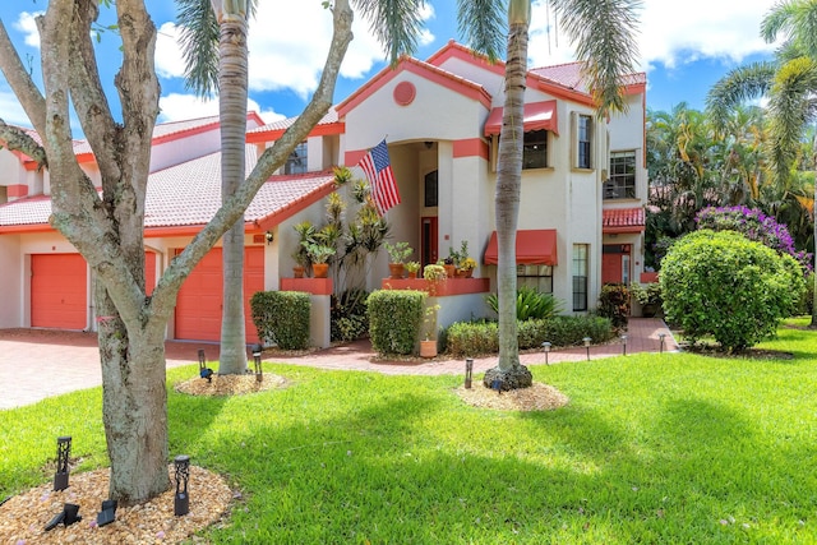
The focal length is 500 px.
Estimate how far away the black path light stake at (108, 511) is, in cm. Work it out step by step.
Edges: (108, 499), (105, 525)
Real size ≈ 22.1 cm
Size in the image = √((108 − 105)² + (525 − 499)²) = 26 px
Depth = focal length × real size ÷ size in the image = 500 × 22.1 ÷ 26 = 425.0 cm
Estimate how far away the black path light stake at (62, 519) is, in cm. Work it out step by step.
Edges: (44, 527), (81, 517)
Real size ≈ 32.0 cm
Size in the image = √((81 − 44)² + (527 − 517)²) = 38 px
Depth = focal length × real size ÷ size in the image = 500 × 32.0 ÷ 38 = 421.1 cm
